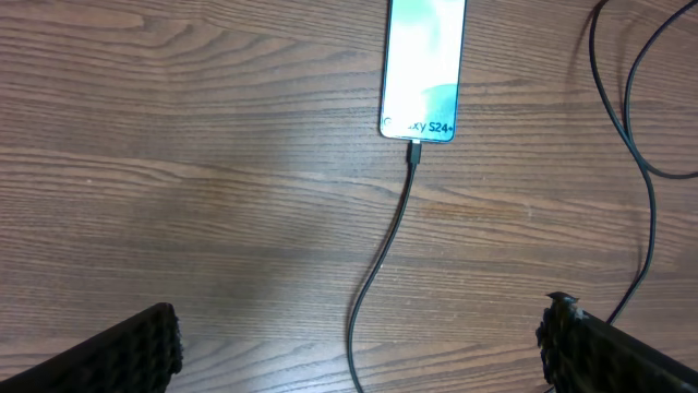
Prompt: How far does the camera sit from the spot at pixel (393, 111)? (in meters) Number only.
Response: 0.336

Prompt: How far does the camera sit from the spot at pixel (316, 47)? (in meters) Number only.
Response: 0.327

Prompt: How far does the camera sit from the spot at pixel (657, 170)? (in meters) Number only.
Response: 0.400

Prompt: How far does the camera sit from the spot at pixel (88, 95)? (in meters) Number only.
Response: 0.297

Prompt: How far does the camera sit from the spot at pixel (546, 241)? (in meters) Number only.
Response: 0.383

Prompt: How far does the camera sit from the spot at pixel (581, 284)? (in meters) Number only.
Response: 0.394

